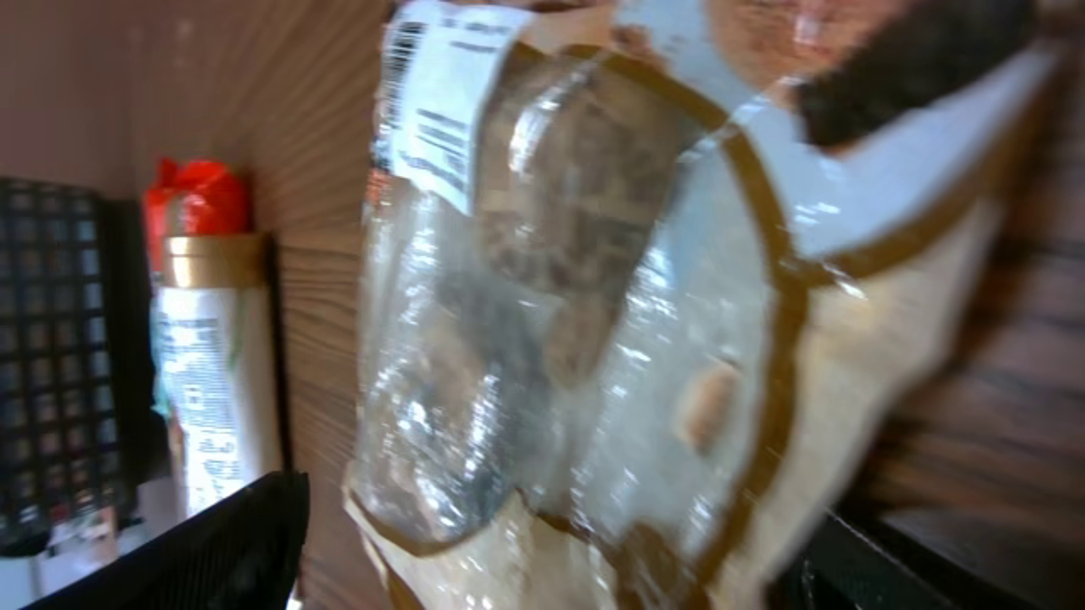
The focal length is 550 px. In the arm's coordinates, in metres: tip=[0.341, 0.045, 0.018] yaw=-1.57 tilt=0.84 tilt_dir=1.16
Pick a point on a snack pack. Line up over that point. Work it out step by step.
Snack pack: pixel (687, 180)
Where the gripper would land: (594, 477)
Gap right in the image ≈ 0.017 m
Gap up in the image ≈ 0.055 m
Image right, in the arm's axes = (cos(yaw), sin(yaw)) = (cos(-1.57), sin(-1.57)) = (0.001, -1.000)
Image up, in the arm's axes = (-sin(yaw), cos(yaw)) = (1.000, 0.001)
Move = gap right × image right + gap up × image up = 0.017 × (0.001, -1.000) + 0.055 × (1.000, 0.001) = (0.055, -0.017) m
Target = tip + move = (0.341, 0.045) + (0.055, -0.017) = (0.396, 0.028) m
Distance to move = √(0.055² + (-0.017)²) = 0.058 m
Lined up before the move (within 0.02 m)? 0.058 ≥ 0.02, so no
